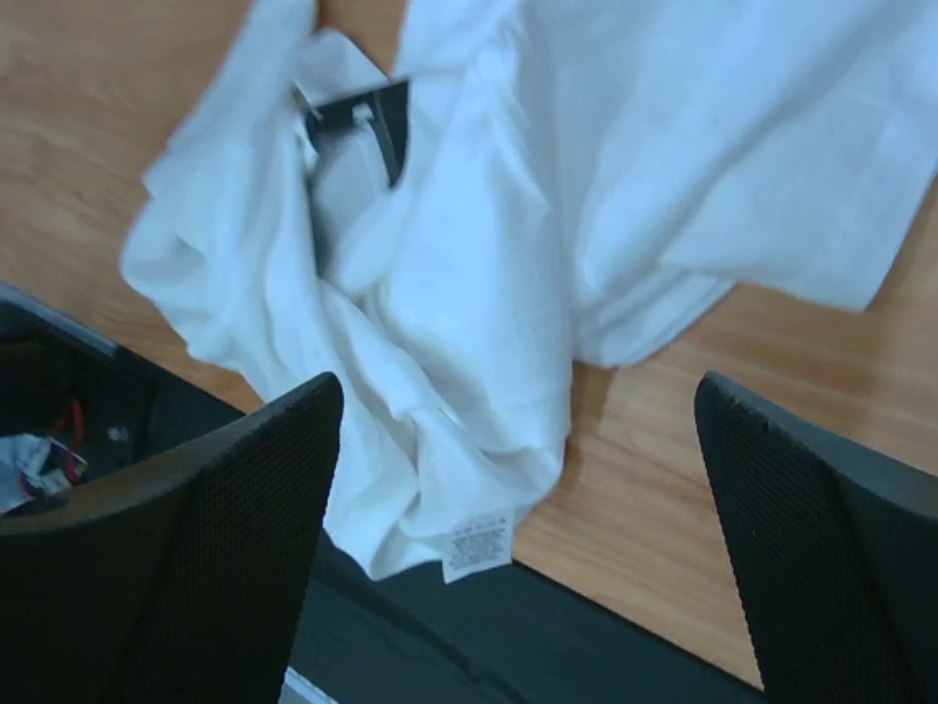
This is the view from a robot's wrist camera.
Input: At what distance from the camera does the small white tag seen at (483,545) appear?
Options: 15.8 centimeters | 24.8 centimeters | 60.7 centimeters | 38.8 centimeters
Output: 24.8 centimeters
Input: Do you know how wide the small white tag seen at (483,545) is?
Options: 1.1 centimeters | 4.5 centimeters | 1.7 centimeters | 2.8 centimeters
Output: 2.8 centimeters
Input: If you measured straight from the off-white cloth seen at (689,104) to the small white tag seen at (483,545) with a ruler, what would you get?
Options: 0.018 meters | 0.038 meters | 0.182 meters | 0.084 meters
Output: 0.182 meters
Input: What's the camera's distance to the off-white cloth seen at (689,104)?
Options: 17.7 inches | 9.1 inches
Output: 9.1 inches
